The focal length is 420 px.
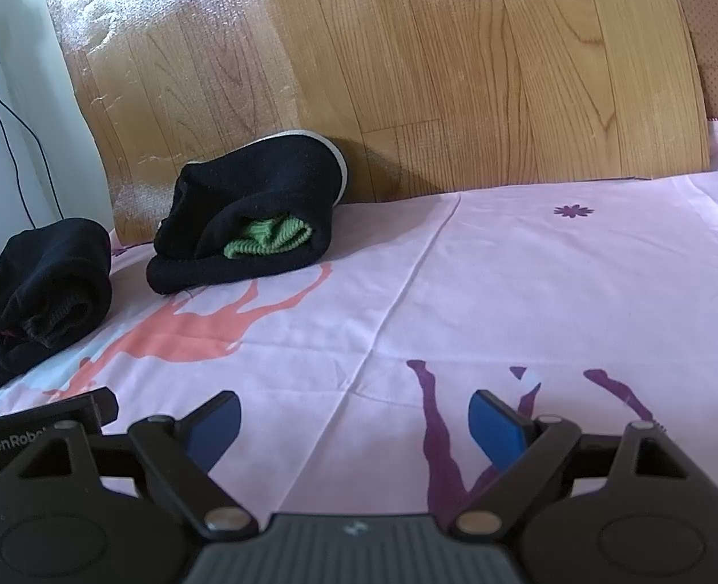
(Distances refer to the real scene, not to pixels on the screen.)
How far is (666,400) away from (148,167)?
25.56 inches

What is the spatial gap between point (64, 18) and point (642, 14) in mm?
739

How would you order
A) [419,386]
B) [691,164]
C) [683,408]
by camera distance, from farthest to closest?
1. [691,164]
2. [419,386]
3. [683,408]

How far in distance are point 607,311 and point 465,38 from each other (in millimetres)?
266

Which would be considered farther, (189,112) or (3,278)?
(189,112)

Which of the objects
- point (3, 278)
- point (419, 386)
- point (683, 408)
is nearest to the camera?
point (683, 408)

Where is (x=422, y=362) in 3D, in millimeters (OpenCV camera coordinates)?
(31, 35, 207)

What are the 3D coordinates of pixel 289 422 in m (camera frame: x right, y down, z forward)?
(-0.033, 0.062, 0.195)

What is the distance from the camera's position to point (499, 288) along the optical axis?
24.6 cm

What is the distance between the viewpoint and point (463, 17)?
12.20 inches

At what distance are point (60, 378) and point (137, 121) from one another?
0.395m

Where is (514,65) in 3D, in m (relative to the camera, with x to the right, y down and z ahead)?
(0.135, -0.197, 0.314)

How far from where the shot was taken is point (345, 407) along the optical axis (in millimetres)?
194

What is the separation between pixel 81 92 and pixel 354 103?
0.449 meters

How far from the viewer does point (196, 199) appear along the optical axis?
40.4cm

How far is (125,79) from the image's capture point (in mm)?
486

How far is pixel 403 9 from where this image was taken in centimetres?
32.7

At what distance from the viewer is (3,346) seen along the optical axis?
340 millimetres

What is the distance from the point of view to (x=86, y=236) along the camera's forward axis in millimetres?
419

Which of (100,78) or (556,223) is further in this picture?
(100,78)

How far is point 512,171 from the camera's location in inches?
14.29

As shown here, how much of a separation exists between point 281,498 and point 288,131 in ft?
1.264
